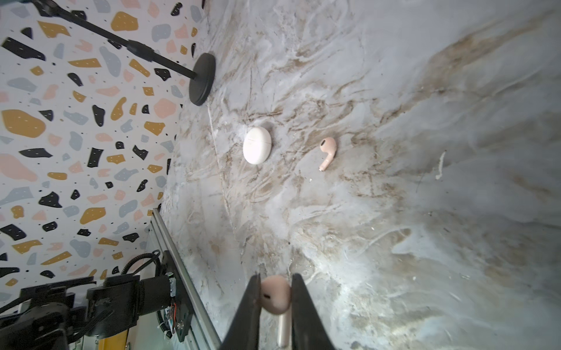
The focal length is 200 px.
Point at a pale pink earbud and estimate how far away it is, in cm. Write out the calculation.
Position in the image: (328, 146)
Opposite edges: (327, 166), (328, 137)
Span in the image = sqrt((328 - 327)^2 + (166 - 137)^2) = 29 px
Physical span: about 2.8 cm
Depth = focal length * physical span / span in the image = 200 * 2.8 / 29 = 19.3 cm
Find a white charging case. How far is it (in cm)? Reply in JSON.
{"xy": [258, 137], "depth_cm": 26.2}
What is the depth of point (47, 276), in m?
0.543
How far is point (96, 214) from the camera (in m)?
0.578
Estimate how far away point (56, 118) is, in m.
0.482
